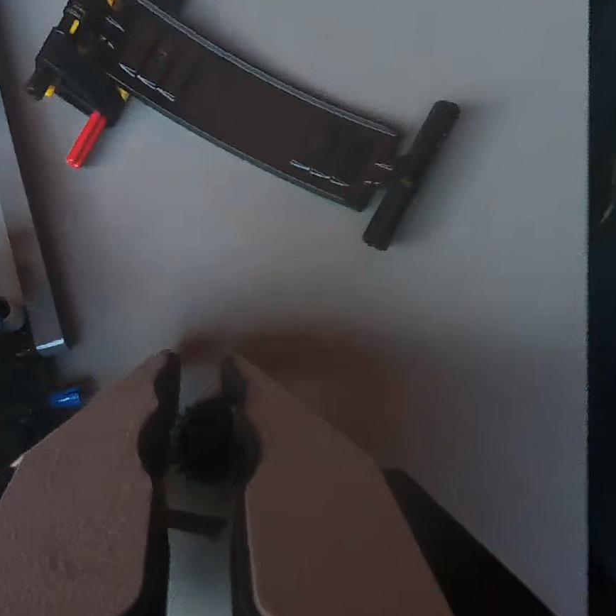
Find the distance between pixel [265, 244] and the small black gear near [204, 437]. Round it. Reply in plain English.

approx 2 in

Let me check the distance from pixel [522, 88] to pixel [593, 233]. Round it. Reply in plain English.

Best guess: 2 in.

I'd like the distance from the camera to pixel [522, 88]. Round it. Reply in plain English.

Close to 7 in.

For this image, is the camera closer to pixel [265, 244] or not, when compared with pixel [122, 394]? Write 1 for yes and 0 for no.

0

depth check: the small black gear near [204, 437] vs pixel [593, 233], which is farther
Reply in plain English.

Pixel [593, 233].

Check: pixel [460, 192] nearer than 9.2 in to camera? Write 1 for yes and 0 for no.

1

I want to know how far pixel [460, 192] is from pixel [499, 14]. Round it. Reply in plain English.

About 2 in.

please estimate depth for pixel [499, 14]
Round it. Reply in plain English.

I'd say 7 in.

